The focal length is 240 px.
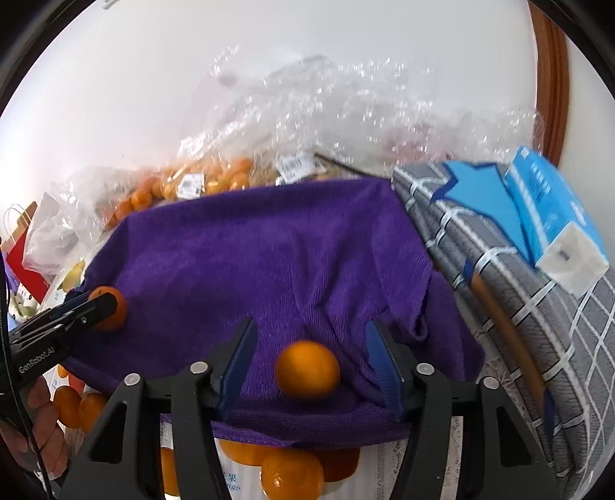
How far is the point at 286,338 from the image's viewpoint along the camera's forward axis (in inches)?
5.88

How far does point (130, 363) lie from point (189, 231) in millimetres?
159

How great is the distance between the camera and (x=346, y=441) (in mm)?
86

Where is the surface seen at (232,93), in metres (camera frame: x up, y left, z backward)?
(0.266, 0.127, -0.288)

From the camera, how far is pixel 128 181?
0.290 meters

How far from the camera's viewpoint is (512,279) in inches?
4.13

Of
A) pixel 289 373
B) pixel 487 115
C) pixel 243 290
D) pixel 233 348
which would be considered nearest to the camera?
pixel 233 348

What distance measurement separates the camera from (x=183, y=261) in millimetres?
214

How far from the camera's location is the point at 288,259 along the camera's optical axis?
19.8 centimetres

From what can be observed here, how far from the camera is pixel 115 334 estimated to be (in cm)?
15.6

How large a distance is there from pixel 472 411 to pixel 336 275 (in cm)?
13.3

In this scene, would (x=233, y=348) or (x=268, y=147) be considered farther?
(x=268, y=147)

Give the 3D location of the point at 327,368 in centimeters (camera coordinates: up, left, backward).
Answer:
(-5.4, -0.7, -11.1)

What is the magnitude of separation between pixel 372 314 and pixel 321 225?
10.3 centimetres

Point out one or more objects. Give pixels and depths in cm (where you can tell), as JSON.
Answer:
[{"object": "orange", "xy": [308, 370], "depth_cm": 10.9}, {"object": "clear plastic bags", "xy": [327, 100]}]

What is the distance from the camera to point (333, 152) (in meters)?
0.268

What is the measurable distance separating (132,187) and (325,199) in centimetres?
33.0

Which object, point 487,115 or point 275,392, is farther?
point 487,115
